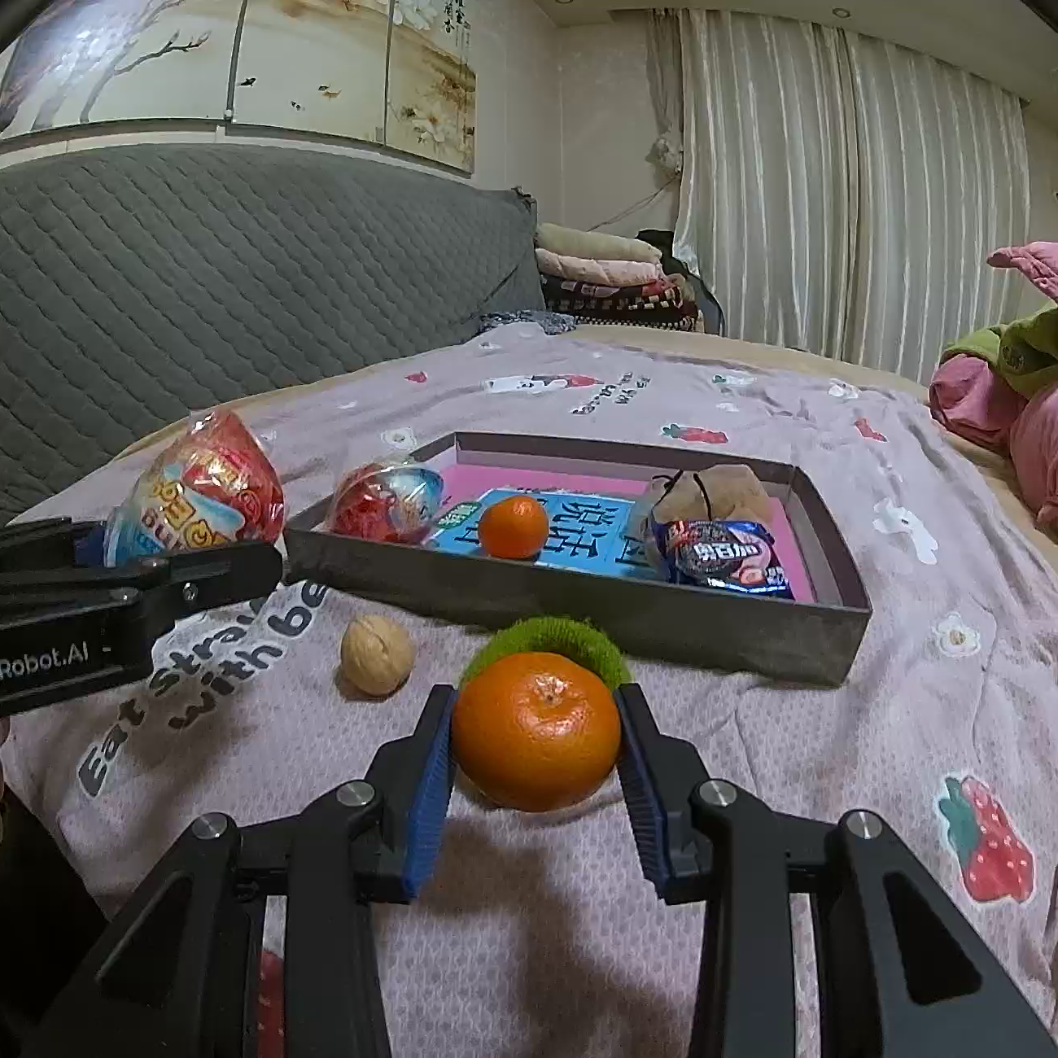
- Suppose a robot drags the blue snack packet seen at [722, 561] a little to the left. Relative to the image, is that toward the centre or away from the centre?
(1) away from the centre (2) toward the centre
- 2
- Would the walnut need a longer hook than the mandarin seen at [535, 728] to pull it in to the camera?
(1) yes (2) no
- 1
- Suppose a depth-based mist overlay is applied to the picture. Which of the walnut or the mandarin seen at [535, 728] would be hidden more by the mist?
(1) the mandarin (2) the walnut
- 2
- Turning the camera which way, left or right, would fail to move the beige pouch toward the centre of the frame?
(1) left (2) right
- 1
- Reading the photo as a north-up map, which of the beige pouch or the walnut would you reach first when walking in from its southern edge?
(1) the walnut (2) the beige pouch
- 1
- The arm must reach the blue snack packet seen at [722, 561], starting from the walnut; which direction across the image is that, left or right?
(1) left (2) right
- 2
